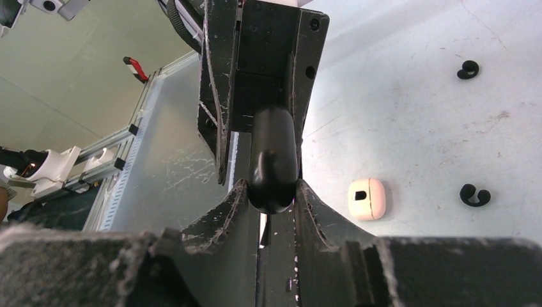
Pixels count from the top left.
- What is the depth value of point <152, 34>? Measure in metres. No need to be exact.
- 1.39 metres.
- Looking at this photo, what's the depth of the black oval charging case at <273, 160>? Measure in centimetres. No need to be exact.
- 13 centimetres.
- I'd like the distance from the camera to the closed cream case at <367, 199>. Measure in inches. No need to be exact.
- 13 inches.
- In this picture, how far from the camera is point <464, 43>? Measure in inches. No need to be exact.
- 16 inches.
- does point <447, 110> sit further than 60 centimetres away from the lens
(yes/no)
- No.
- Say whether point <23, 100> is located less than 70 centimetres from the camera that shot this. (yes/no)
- No.
